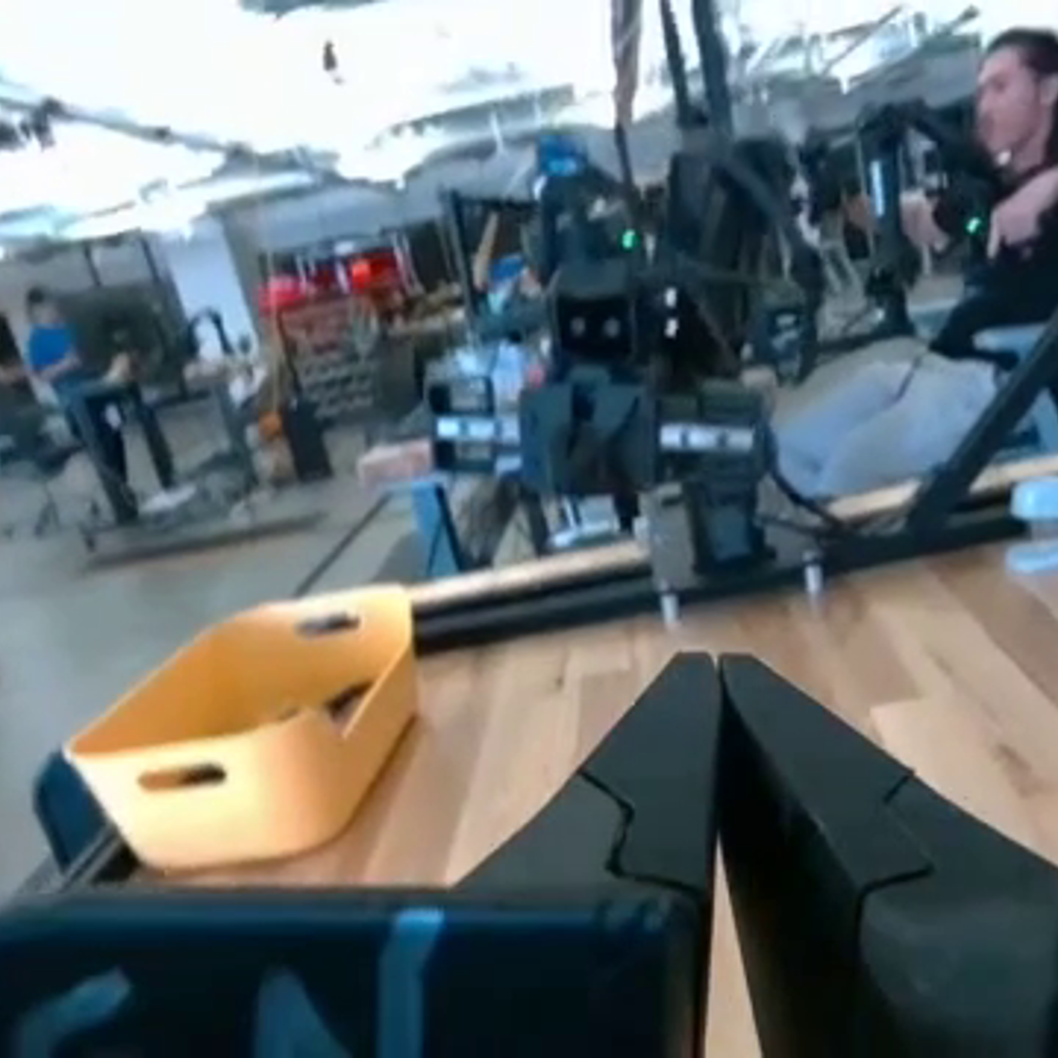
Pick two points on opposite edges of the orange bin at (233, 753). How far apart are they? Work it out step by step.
Actual size: about 20.7 cm
Edges: (128, 839), (410, 627)
Size in pixels = sqrt((410 - 128)^2 + (839 - 627)^2) = 353 px
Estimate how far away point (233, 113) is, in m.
4.737
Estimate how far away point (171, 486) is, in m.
5.118
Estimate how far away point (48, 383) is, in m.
4.909
